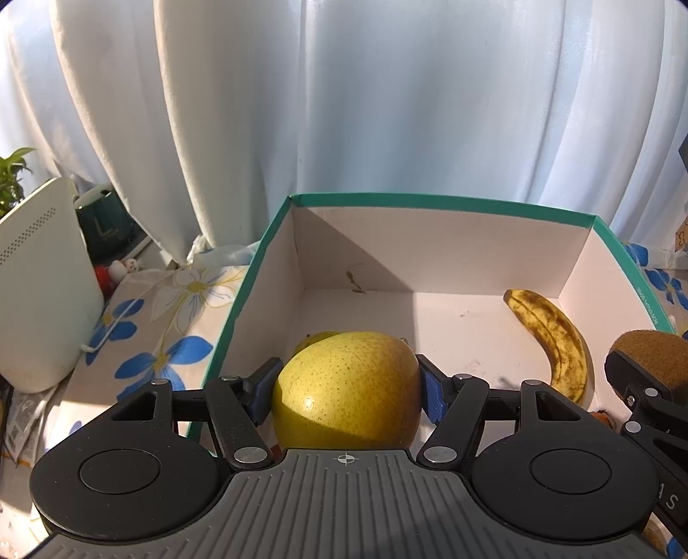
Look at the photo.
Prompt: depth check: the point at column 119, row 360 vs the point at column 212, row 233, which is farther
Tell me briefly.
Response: The point at column 212, row 233 is the farther one.

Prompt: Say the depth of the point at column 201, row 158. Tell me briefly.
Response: That's 12.4 inches.

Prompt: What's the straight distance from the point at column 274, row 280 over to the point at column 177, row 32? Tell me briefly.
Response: I'd say 10.4 inches.

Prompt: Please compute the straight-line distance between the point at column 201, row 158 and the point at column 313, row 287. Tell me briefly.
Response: Looks like 7.6 inches.

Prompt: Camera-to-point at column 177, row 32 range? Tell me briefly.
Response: Its depth is about 8.0 inches.

